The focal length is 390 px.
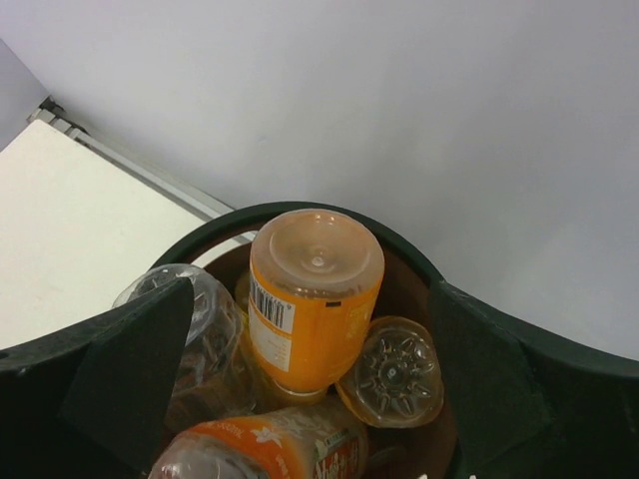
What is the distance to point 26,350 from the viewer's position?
0.078 m

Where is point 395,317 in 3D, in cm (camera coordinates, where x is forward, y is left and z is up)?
(23.6, -4.7, -4.8)

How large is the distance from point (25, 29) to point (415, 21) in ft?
1.427

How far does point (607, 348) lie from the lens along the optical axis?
1.162 feet

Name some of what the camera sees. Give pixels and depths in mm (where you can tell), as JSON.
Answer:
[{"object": "upside-down orange bottle", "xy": [315, 299], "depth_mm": 160}, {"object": "clear bottle", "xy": [195, 319]}, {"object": "orange-labelled bottle", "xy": [275, 448], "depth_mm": 169}]

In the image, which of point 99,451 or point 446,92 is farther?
point 446,92

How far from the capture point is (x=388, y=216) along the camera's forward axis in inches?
14.12

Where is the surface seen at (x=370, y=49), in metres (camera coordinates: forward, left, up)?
(0.215, -0.029, 0.104)

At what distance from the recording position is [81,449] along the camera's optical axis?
0.079 metres

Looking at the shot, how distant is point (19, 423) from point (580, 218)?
282 millimetres

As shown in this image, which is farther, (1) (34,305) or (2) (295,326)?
(1) (34,305)

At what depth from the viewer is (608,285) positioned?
0.285 m

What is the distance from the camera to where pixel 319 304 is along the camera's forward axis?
0.529ft

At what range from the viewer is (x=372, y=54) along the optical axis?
216mm

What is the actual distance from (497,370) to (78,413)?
0.091 meters

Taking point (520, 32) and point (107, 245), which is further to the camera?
point (107, 245)

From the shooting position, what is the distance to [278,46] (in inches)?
9.74

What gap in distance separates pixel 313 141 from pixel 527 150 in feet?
0.523
